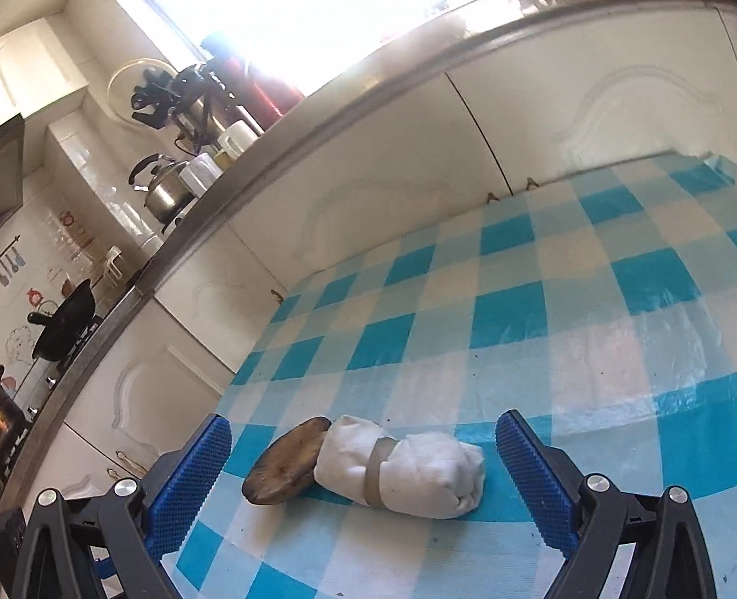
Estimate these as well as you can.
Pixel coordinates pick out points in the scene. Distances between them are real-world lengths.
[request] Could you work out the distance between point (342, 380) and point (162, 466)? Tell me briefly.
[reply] Roughly 20.4 centimetres in a straight line.
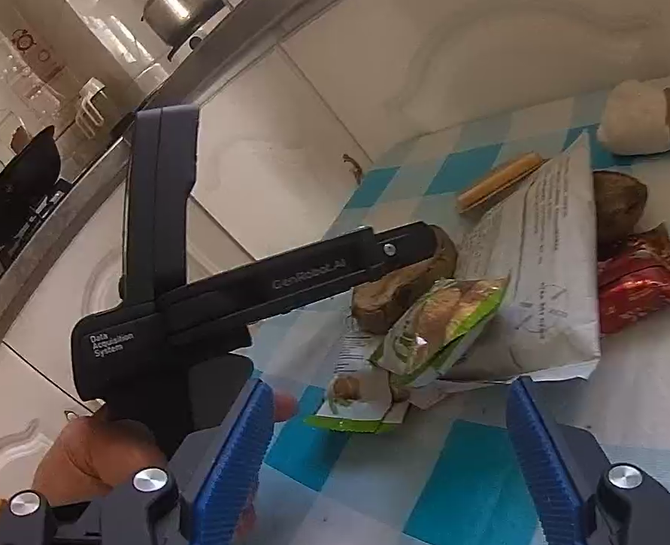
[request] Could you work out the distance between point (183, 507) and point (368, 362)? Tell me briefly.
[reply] Roughly 16.1 centimetres in a straight line.
